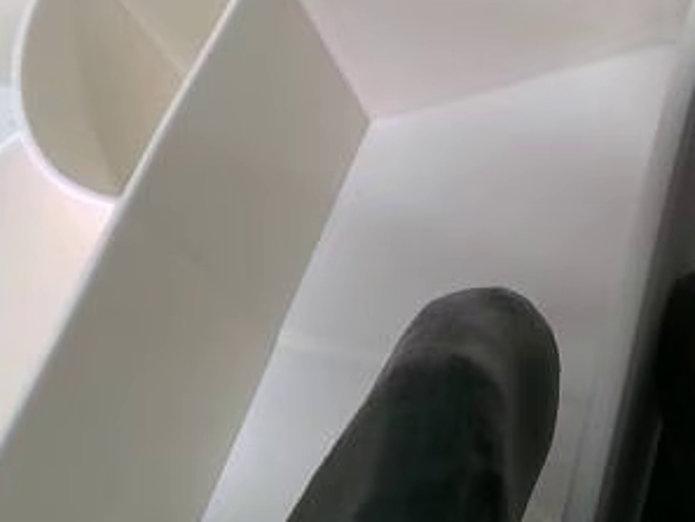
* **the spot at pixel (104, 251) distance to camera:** 122 mm.
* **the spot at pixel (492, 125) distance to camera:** 151 mm.
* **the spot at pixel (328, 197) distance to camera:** 156 mm.
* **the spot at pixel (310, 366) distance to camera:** 139 mm.
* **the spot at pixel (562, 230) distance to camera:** 135 mm.
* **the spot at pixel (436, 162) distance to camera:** 152 mm.
